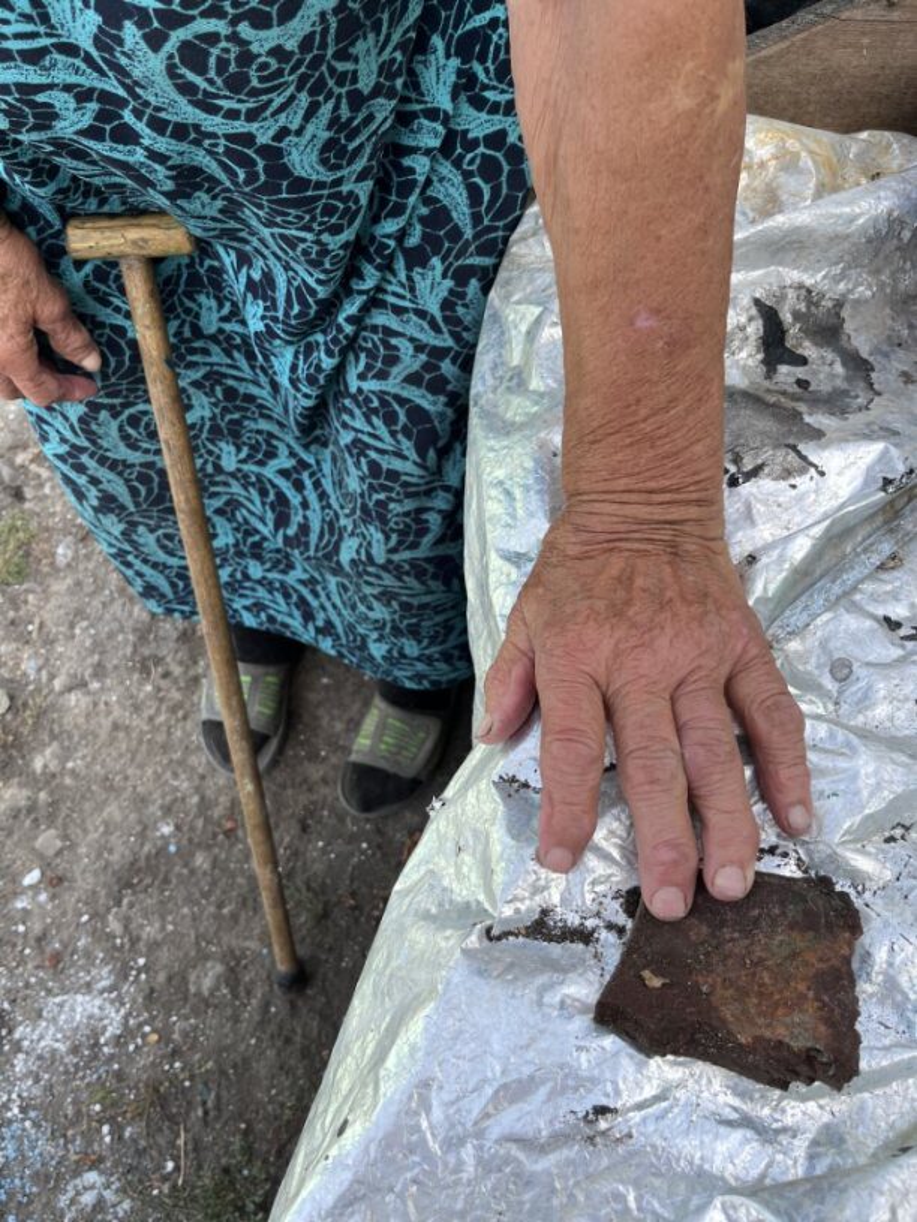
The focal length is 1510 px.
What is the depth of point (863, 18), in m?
1.35
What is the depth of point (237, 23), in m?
1.07
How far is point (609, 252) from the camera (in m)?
1.06
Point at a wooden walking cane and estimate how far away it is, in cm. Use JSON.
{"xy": [192, 532], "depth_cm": 148.6}
